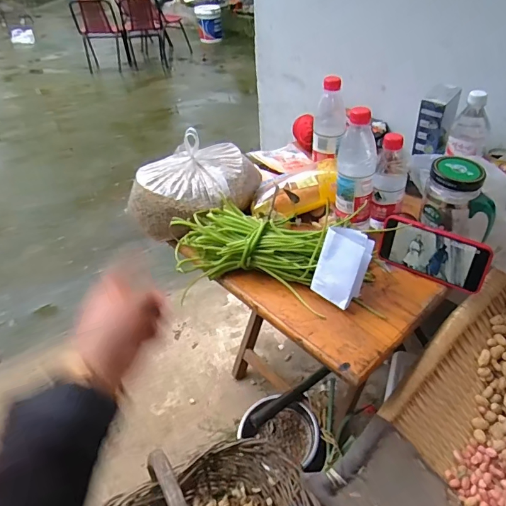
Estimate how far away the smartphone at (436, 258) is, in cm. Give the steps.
Edges: (382, 235), (488, 272)
Actual size across the view ≈ 17.8 cm
Size in the image = √((488 − 382)² + (272 − 235)²) = 112 px
Focal length ≈ 410 px
Depth = focal length × actual size ÷ size in the image = 410 × 17.8 ÷ 112 = 65.2 cm
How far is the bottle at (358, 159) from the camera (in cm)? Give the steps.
Edges: (368, 107), (351, 223)
Actual size across the view ≈ 19.5 cm
Size in the image = √((368 − 351)² + (223 − 107)²) = 117 px
Depth = focal length × actual size ÷ size in the image = 410 × 19.5 ÷ 117 = 68.3 cm
